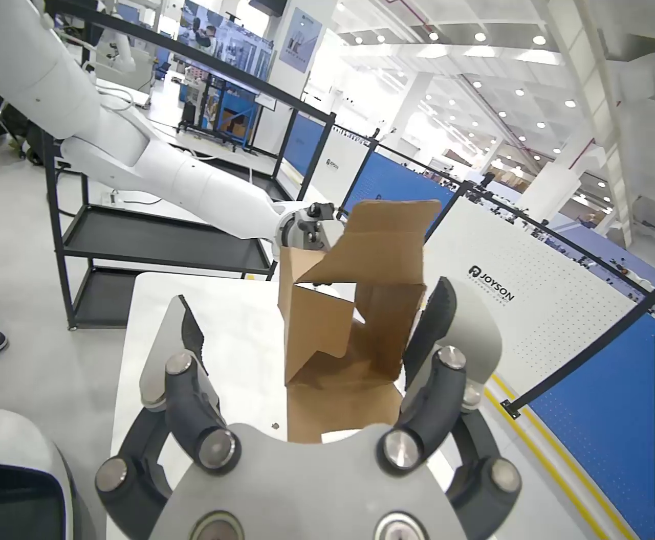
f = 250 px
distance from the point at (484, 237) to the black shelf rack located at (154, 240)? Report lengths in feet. Around 6.7 feet
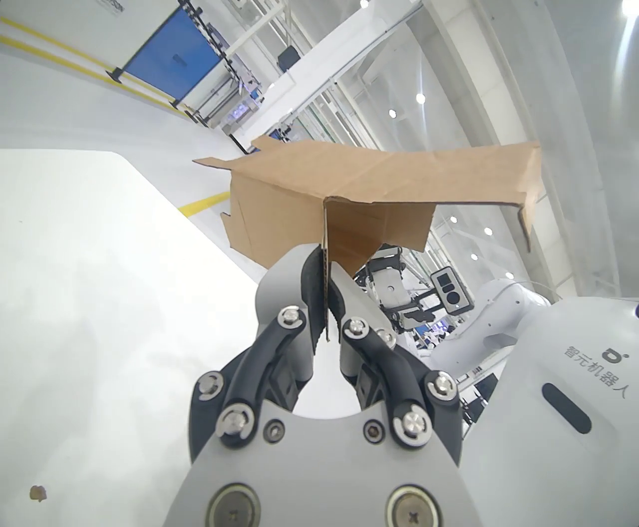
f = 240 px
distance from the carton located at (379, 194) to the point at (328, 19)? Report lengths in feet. Around 21.1 feet
